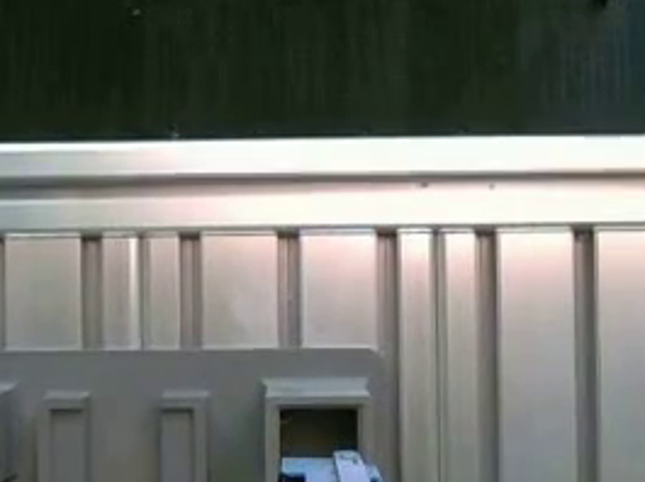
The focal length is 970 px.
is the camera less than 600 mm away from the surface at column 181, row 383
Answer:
Yes.
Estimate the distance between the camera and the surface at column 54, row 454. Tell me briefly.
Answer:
About 365 mm.
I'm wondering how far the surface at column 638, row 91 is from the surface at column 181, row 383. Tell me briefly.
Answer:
Close to 1009 mm.
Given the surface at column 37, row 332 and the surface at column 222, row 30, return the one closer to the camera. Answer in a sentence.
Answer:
I'd say the surface at column 37, row 332.
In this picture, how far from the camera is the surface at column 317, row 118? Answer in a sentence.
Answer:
I'd estimate 1218 mm.
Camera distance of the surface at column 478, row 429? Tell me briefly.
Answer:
Somewhere near 387 mm.
